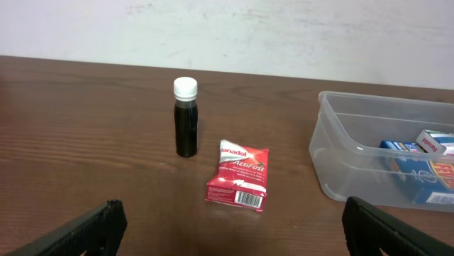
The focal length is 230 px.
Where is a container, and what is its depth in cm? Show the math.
Position in the image: (362, 119)
Edges: (379, 204), (389, 97)
Apparent span = √((389 - 379)² + (204 - 97)²) = 107 px
Actual span ≈ 14.8 cm
Depth = focal length × actual span / apparent span = 230 × 14.8 / 107 = 31.8 cm
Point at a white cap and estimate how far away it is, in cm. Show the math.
Position in the image: (185, 84)
Edges: (185, 77), (185, 101)
Apparent span = 101 - 77 = 24 px
Actual span ≈ 3.0 cm
Depth = focal length × actual span / apparent span = 230 × 3.0 / 24 = 28.8 cm
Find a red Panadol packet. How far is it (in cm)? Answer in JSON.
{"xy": [237, 185], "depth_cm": 26.7}
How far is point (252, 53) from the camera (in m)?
0.579
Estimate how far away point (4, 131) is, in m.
0.352
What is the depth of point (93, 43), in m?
0.556
